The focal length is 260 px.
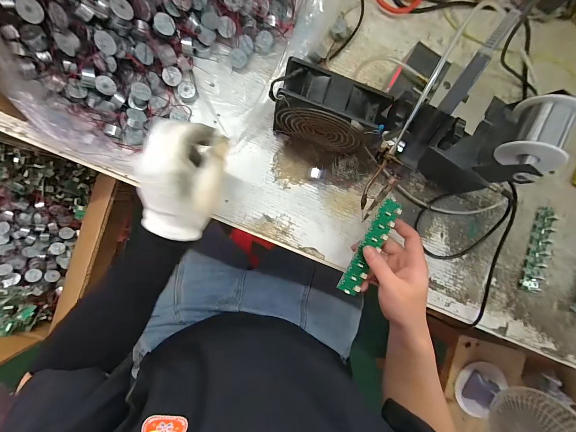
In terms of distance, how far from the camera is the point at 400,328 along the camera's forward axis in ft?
1.118

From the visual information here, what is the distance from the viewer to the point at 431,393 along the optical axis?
1.164ft

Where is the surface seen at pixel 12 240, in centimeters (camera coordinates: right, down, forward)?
(-53.0, 4.7, 50.0)

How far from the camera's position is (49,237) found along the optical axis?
51.9cm

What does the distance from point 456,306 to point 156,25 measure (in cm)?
56.7

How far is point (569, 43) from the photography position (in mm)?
443

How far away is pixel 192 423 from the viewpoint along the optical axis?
9.63 inches

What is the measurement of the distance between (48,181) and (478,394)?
43.22 inches

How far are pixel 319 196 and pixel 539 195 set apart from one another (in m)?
0.359

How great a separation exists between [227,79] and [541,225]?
1.743ft

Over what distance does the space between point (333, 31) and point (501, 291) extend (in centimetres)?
47.2

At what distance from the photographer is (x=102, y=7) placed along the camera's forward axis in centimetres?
29.3

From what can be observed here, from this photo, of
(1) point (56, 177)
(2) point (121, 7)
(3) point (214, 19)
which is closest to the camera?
(2) point (121, 7)

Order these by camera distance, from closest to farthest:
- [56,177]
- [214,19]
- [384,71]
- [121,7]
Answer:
[121,7], [214,19], [384,71], [56,177]

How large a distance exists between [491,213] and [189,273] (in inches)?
21.17

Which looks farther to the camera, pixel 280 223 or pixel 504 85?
pixel 504 85

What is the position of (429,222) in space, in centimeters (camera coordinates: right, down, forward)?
(22.0, 1.0, 40.5)

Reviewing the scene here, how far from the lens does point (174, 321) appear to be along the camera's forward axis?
0.458 metres

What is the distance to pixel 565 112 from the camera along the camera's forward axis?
0.952ft

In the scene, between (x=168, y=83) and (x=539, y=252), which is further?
(x=539, y=252)

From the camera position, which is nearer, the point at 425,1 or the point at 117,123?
the point at 117,123

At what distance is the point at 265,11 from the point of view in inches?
13.84

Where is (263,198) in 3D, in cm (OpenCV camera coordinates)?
(-3.5, -2.5, 37.8)
